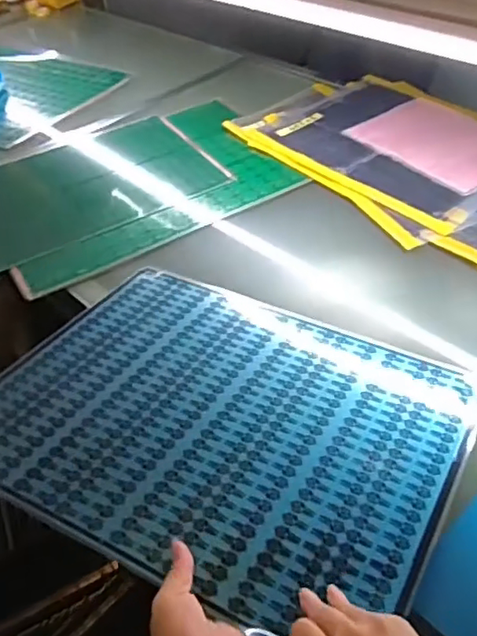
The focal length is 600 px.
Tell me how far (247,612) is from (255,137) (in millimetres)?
906

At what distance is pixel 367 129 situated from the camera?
3.697ft

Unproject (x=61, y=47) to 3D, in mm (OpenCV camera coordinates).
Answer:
(-557, -857, 1923)

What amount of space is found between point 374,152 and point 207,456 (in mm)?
700

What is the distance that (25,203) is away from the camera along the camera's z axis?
172.5 cm

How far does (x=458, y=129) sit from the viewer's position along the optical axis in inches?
43.15

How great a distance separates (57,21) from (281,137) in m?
1.133

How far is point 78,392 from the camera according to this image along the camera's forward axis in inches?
27.64

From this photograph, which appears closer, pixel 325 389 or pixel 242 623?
pixel 242 623

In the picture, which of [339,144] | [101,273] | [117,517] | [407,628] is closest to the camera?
[407,628]

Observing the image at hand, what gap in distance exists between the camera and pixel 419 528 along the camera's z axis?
0.551m

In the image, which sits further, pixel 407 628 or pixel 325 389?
pixel 325 389

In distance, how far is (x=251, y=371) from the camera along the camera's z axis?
71.8 cm

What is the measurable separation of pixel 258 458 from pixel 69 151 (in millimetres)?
1313

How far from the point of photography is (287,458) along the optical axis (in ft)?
2.020

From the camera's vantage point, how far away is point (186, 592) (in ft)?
1.565

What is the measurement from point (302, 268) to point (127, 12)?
109.5 centimetres

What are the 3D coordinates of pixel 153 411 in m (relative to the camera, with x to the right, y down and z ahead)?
(-0.094, 0.104, 0.673)

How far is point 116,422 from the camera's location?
2.170 ft

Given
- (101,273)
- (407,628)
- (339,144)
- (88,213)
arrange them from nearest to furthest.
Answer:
1. (407,628)
2. (101,273)
3. (339,144)
4. (88,213)

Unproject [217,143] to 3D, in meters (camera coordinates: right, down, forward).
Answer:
(-0.040, -0.344, 1.174)

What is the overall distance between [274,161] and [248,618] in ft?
2.729
